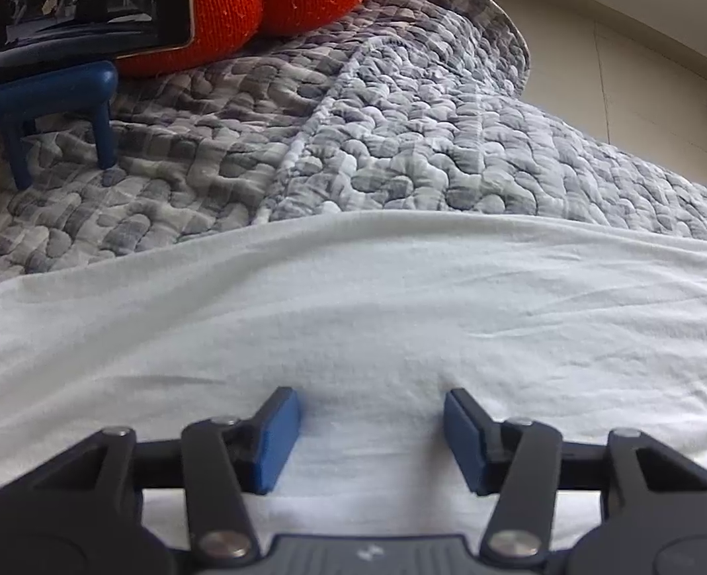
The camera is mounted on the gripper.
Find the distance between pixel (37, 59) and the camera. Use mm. About 198 millimeters.
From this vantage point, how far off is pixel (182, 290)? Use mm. About 183 millimeters.
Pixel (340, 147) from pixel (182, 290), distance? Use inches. About 4.6 inches.
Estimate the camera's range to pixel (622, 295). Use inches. About 8.2 inches.
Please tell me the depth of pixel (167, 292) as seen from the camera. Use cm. About 18.3 centimeters.
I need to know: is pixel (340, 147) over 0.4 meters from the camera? No.
